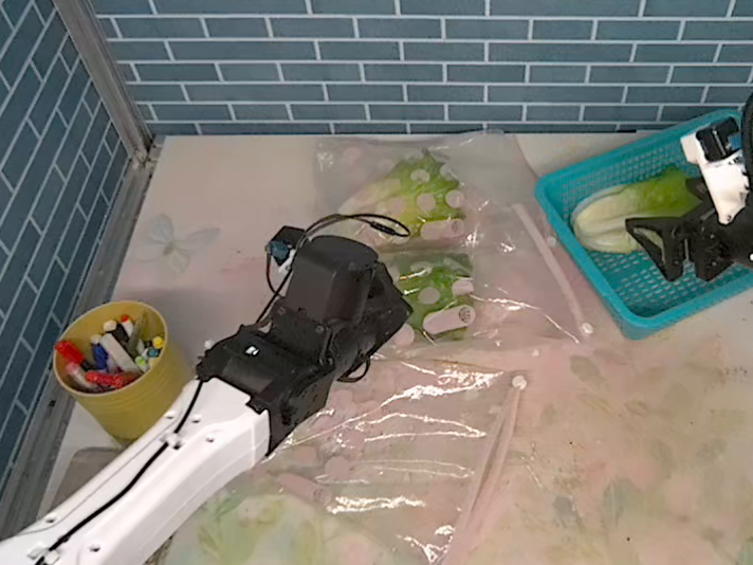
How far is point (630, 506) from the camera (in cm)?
87.5
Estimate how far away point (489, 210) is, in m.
1.077
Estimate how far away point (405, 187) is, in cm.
105.8
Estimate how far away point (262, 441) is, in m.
0.553
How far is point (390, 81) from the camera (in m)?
1.188
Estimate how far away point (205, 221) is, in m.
1.134
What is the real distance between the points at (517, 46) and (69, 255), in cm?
69.6
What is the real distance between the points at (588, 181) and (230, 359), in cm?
62.2
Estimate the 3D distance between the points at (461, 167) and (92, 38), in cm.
55.6
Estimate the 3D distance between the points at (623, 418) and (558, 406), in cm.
7.9
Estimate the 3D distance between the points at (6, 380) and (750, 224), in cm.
86.3
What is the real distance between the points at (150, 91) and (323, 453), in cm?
64.6
